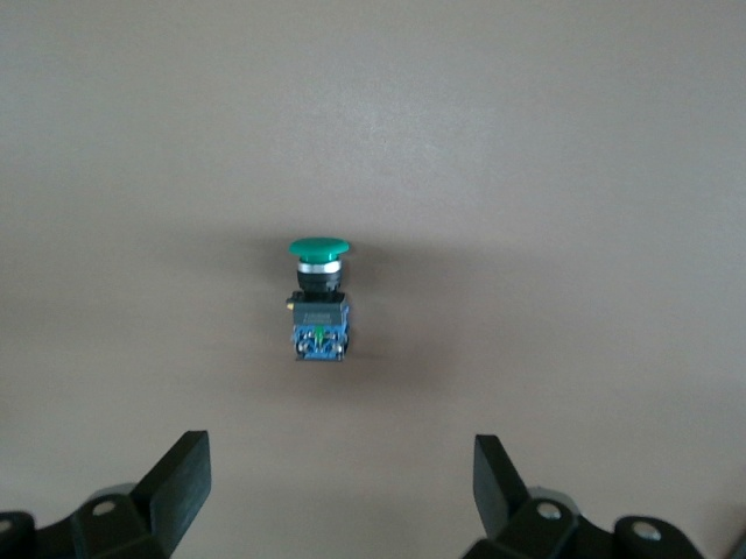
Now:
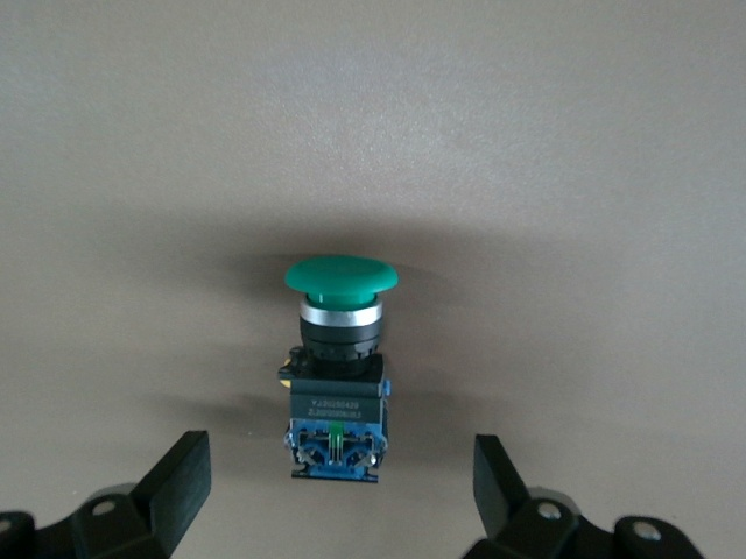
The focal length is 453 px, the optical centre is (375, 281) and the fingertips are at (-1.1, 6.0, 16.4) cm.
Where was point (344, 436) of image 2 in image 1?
[323, 334]
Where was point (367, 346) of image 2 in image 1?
[333, 284]
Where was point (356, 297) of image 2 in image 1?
[326, 256]
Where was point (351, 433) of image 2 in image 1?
[327, 332]
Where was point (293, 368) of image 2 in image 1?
[294, 299]
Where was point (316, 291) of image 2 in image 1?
[304, 254]
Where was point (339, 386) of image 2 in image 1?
[319, 306]
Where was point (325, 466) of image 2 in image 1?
[313, 353]
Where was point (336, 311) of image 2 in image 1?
[315, 264]
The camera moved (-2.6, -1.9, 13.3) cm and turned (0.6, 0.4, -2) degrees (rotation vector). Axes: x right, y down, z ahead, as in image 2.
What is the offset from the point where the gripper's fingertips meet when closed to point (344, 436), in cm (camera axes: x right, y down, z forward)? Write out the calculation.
Match in image 1: (323, 334)
Lens distortion: small
Corrected for the turn = (323, 334) rotated by (-0.6, -0.4, 2) degrees = (318, 337)
Parallax in y = 337 - 436 = -99 px
Pixels from centre = 337 - 281 = 56 px
Depth = (focal length * move down - pixels from centre * move ahead) / parallax = (453 * (-1.9) - 56 * 13.3) / (-99) = (-860.7 - 744.8) / (-99) = -1605.5 / (-99) = 16.2 cm
Right of the camera = (x - centre x) * depth / focal length = (344 - 375) * 16.2 / 453 = -1.1 cm
Down from the camera = (y - centre y) * depth / focal length = (436 - 281) * 16.2 / 453 = 5.5 cm
From the fingertips = (right, down, depth) - fingertips = (-1.1, 5.5, 16.2) - (-1.1, 6.0, 16.4) = (0.0, -0.5, -0.2) cm
Between the fingers? yes
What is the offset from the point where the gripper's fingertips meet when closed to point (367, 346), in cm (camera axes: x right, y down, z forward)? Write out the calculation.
Match in image 1: (333, 284)
Lens distortion: small
Corrected for the turn = (333, 284) rotated by (-0.6, -0.4, 2) degrees = (330, 287)
Parallax in y = 287 - 346 = -59 px
Pixels from centre = 287 - 281 = 6 px
Depth = (focal length * move down - pixels from centre * move ahead) / parallax = (453 * (-1.9) - 6 * 13.3) / (-59) = (-860.7 - 79.8) / (-59) = -940.5 / (-59) = 15.9 cm
Right of the camera = (x - centre x) * depth / focal length = (367 - 375) * 15.9 / 453 = -0.3 cm
Down from the camera = (y - centre y) * depth / focal length = (346 - 281) * 15.9 / 453 = 2.3 cm
From the fingertips = (right, down, depth) - fingertips = (-0.3, 2.3, 15.9) - (-1.1, 6.0, 16.4) = (0.8, -3.7, -0.5) cm
Between the fingers? no
